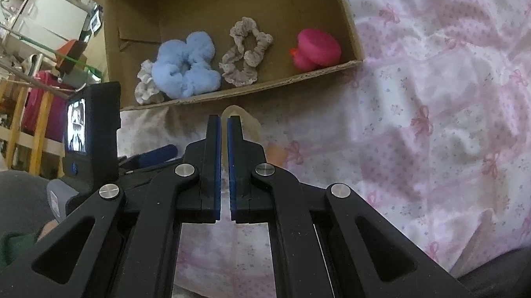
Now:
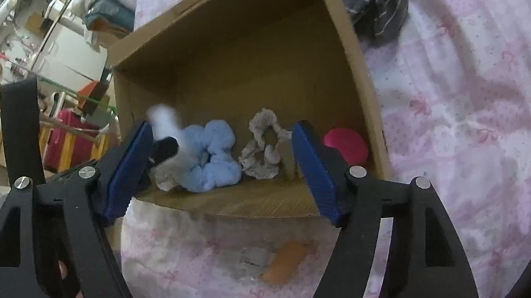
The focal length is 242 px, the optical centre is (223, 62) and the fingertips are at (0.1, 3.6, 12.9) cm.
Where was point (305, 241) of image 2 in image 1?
[286, 145]
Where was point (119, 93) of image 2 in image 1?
[107, 11]
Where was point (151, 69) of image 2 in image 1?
out of view
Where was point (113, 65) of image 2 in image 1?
out of view
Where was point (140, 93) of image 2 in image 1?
[126, 9]
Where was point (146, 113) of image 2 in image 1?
[130, 30]
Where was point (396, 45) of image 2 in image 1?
out of view
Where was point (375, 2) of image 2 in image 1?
out of view
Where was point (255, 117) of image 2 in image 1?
[235, 25]
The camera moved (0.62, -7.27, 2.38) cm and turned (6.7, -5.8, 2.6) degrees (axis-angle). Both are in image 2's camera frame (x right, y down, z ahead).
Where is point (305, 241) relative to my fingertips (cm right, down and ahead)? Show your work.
In image 1: (286, 145)
Lens distortion: too large to triangulate
Depth by eye ≈ 17.2 cm
Right of the camera ≈ 7.7 cm
Down from the camera ≈ 17.0 cm
Offset = (right, down, depth) - fingertips = (7.7, 17.0, 17.2) - (0.1, 3.6, 12.9) = (7.6, 13.4, 4.3) cm
If I closed now, would that point be between the fingertips? no
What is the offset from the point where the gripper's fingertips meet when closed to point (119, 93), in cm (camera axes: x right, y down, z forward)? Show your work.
In image 1: (107, 11)
Lens distortion: too large to triangulate
Depth by eye ≈ 29.6 cm
Right of the camera ≈ -13.8 cm
Down from the camera ≈ 4.2 cm
Offset = (right, down, depth) - fingertips = (-13.8, 4.2, 29.6) - (0.1, 3.6, 12.9) = (-13.9, 0.6, 16.7) cm
If I closed now, would that point be between the fingertips? no
